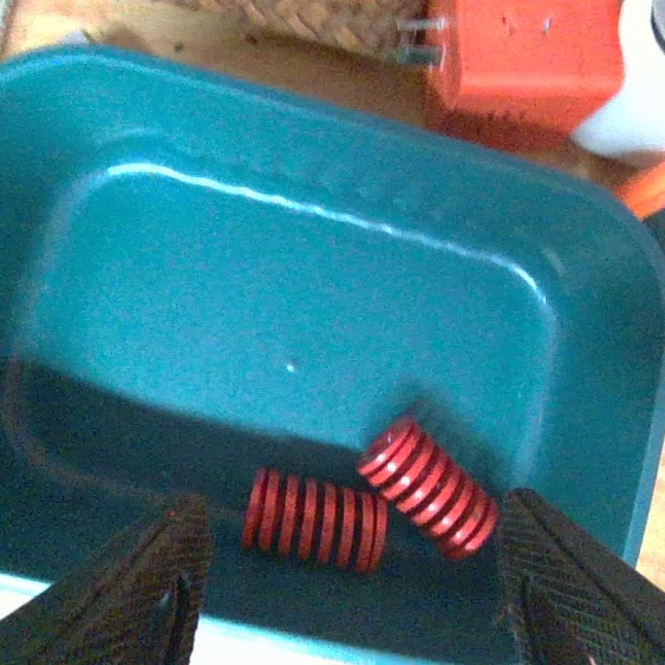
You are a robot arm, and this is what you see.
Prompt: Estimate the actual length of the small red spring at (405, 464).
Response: 55 mm

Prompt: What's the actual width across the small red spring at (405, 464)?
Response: 27 mm

